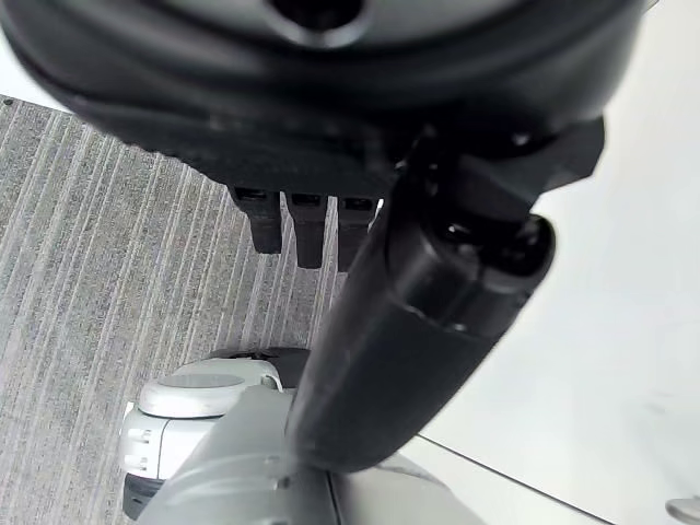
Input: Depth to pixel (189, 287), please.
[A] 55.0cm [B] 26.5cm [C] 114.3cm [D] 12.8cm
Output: A
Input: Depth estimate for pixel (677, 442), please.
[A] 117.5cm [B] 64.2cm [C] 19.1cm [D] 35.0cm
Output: C
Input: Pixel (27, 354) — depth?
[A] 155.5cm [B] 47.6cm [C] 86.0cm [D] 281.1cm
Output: B
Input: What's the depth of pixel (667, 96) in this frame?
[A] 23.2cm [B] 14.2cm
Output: A
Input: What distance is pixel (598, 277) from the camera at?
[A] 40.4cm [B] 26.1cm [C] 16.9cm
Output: B
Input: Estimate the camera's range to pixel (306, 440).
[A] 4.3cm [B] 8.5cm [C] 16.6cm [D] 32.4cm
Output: B
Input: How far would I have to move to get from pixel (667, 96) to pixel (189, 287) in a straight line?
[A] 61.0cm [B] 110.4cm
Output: A
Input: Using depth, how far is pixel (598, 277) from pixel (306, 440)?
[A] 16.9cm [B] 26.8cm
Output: B
